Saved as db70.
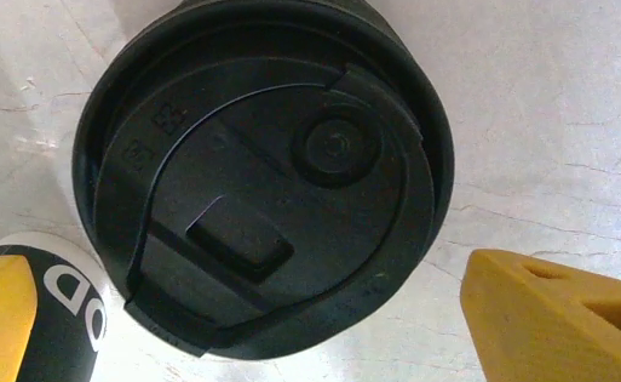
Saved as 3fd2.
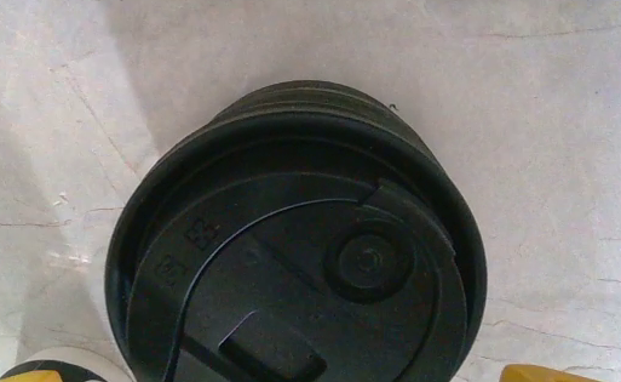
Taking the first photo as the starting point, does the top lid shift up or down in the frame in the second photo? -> down
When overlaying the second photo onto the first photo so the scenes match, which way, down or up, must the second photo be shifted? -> up
